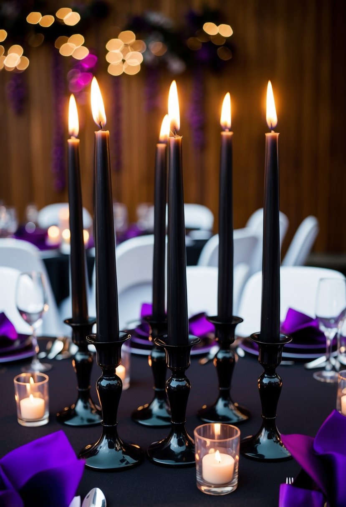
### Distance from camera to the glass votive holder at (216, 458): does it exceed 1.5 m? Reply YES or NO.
NO

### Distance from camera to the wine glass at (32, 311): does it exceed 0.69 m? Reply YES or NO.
YES

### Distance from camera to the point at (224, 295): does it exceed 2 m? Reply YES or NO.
NO

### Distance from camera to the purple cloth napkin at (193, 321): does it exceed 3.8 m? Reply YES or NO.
NO

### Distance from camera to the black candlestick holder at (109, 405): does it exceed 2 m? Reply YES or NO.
NO

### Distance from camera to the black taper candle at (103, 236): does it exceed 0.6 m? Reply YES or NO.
YES

